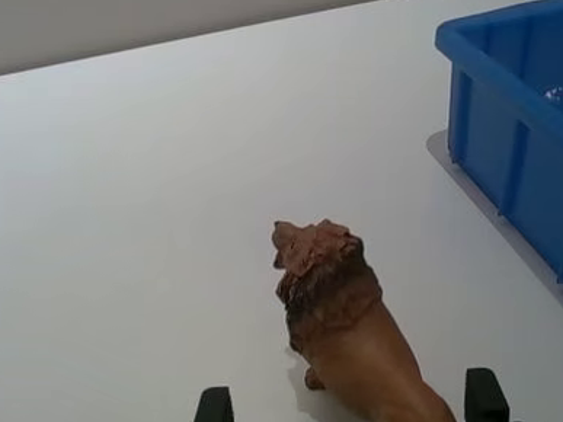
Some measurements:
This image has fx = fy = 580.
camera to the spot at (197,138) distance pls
Approx. 13.7 in
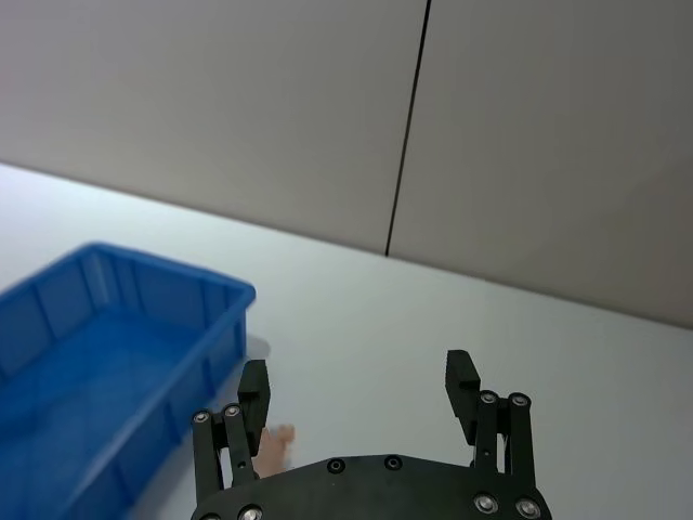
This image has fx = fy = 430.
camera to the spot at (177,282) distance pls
Approx. 15.2 in
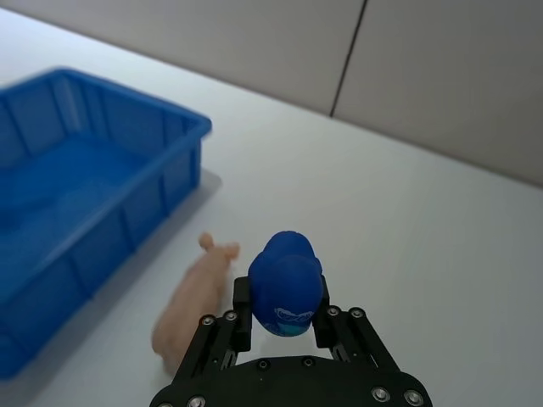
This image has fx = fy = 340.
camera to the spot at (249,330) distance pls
Approx. 5.7 in
